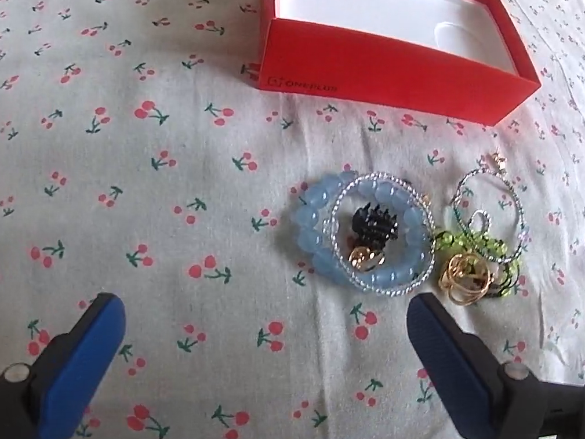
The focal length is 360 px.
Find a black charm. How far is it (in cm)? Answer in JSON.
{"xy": [373, 228], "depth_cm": 16.8}
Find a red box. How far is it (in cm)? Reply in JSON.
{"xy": [387, 3], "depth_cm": 19.4}
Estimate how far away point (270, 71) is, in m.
0.183
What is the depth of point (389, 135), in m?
0.196
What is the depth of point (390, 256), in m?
0.170
